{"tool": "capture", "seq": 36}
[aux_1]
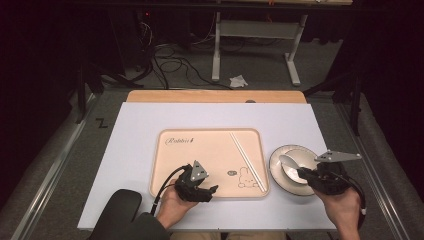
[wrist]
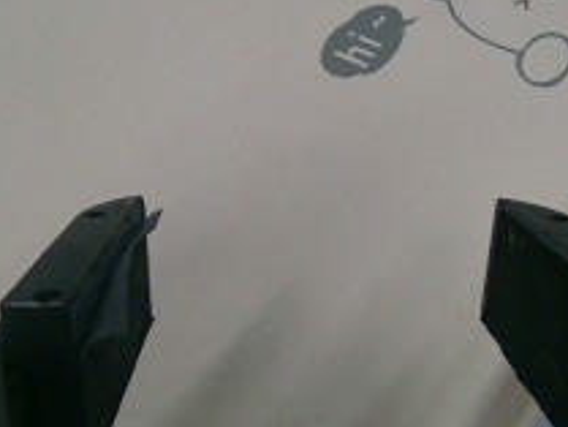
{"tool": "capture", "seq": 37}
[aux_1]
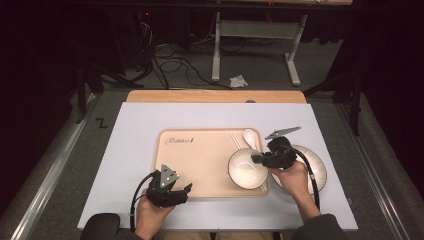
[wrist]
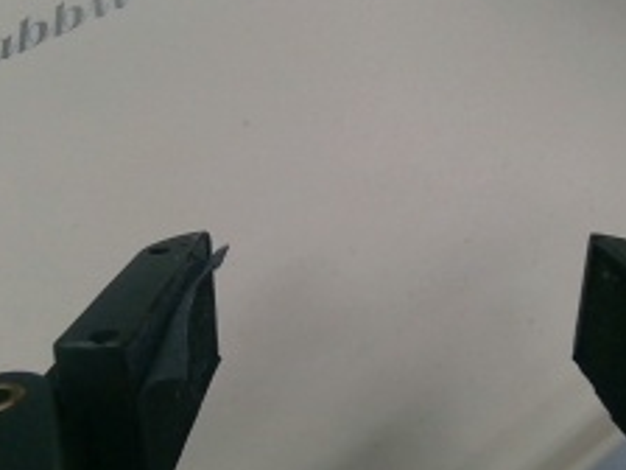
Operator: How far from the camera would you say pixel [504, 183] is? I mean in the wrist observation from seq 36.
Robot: About 14.8 centimeters.
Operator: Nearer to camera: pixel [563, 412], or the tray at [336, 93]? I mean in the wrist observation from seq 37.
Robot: Pixel [563, 412].
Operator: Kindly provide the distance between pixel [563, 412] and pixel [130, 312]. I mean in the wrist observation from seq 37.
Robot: About 10.5 centimeters.
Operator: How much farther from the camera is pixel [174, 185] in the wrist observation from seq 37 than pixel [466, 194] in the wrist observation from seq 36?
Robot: 3.2 centimeters.
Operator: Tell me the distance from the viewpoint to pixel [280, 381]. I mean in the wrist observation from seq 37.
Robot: About 14.4 centimeters.
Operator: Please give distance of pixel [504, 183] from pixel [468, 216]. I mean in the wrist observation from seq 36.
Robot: About 1.4 centimeters.
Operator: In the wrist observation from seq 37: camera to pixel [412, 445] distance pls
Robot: About 13.4 centimeters.
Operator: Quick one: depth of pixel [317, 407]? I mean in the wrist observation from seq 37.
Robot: About 14.0 centimeters.
